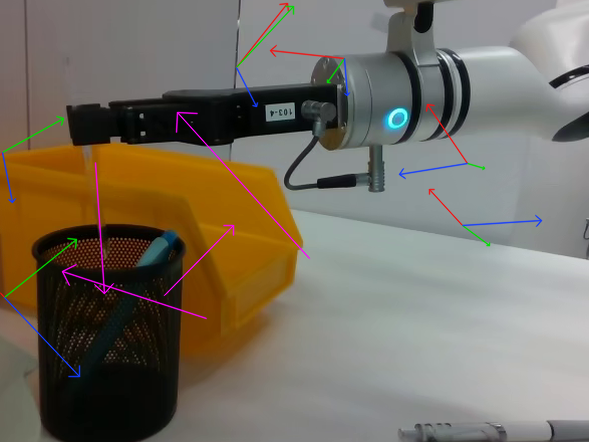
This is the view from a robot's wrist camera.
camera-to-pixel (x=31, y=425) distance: 25.1cm.
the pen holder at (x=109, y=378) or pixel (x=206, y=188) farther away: Pixel (x=206, y=188).
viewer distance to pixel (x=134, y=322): 32.3cm.
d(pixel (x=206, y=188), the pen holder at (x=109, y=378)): 24.7cm.
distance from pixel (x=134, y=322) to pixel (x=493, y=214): 61.2cm.
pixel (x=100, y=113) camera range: 32.3cm.
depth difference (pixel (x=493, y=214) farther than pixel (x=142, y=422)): 48.2cm.
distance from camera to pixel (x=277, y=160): 88.6cm.
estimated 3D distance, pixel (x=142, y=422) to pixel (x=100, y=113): 17.1cm.
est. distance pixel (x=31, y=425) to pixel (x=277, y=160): 66.4cm.
